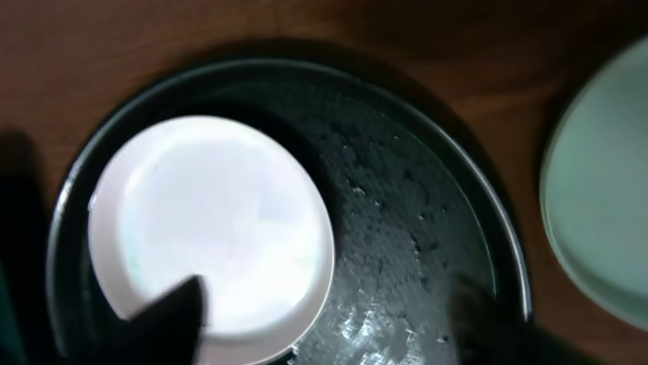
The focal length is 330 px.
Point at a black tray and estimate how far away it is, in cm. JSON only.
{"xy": [423, 227], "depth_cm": 22.7}
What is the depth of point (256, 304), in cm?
25.4
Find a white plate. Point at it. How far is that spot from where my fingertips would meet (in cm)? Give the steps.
Where the fingertips would meet: pixel (320, 302), depth ~ 9.5 cm
White plate: pixel (208, 209), depth ~ 25.1 cm
Forward = object depth - fingertip depth = 25.1 - 9.5 = 15.6 cm
Right of the fingertips ~ -8.6 cm
Down from the fingertips ~ -1.3 cm
Distance = sqrt(forward**2 + right**2 + down**2) = sqrt(15.6**2 + (-8.6)**2 + (-1.3)**2) = 17.9 cm
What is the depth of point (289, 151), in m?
0.235
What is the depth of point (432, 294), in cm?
23.2
